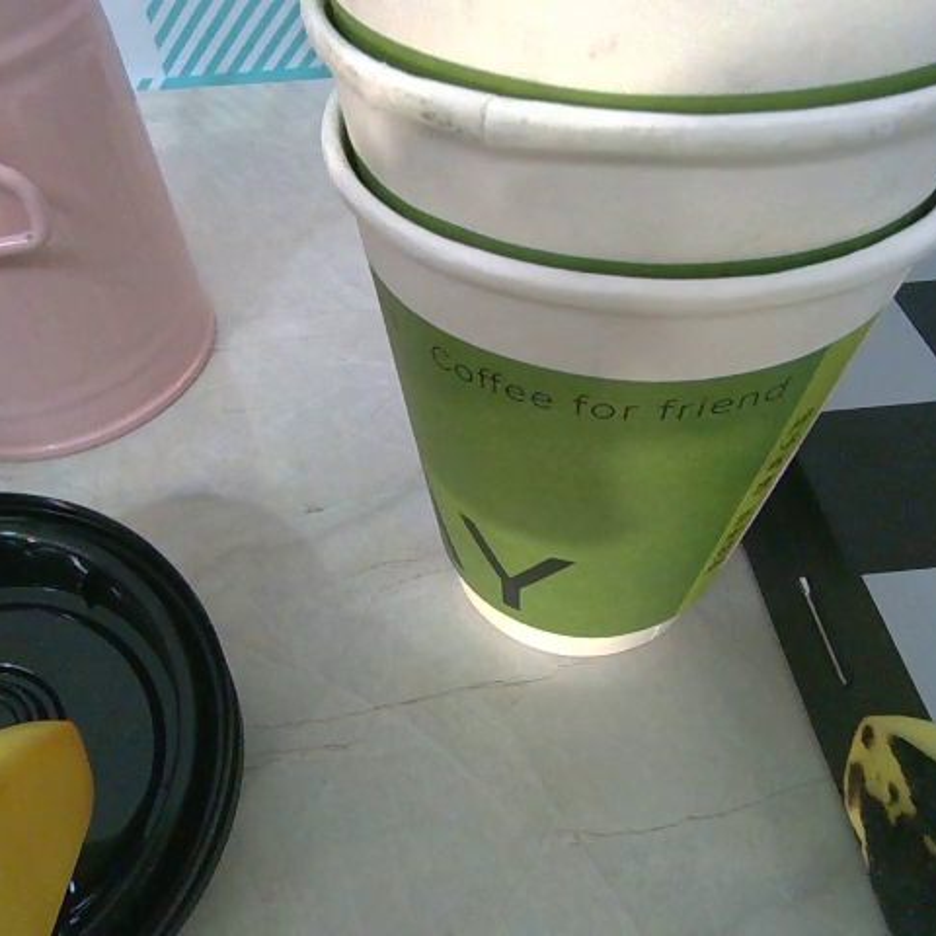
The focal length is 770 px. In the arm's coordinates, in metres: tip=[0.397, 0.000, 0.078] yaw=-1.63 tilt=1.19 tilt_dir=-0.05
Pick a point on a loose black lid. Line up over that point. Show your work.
Loose black lid: pixel (6, 673)
Where the gripper would land: (475, 896)
Gap right in the image ~ -0.088 m
Gap up in the image ~ 0.032 m
Image right, in the arm's axes = (cos(yaw), sin(yaw)) = (cos(-1.63), sin(-1.63)) = (-0.059, -0.998)
Image up, in the arm's axes = (-sin(yaw), cos(yaw)) = (0.998, -0.059)
Move = gap right * image right + gap up * image up = -0.088 * (-0.059, -0.998) + 0.032 * (0.998, -0.059) = (0.037, 0.086) m
Target = tip + move = (0.397, 0.000) + (0.037, 0.086) = (0.434, 0.086) m
Length of the move = sqrt(0.037**2 + 0.086**2) = 0.094 m
Lined up to begin with (within 0.02 m)? 0.094 >= 0.02, so no
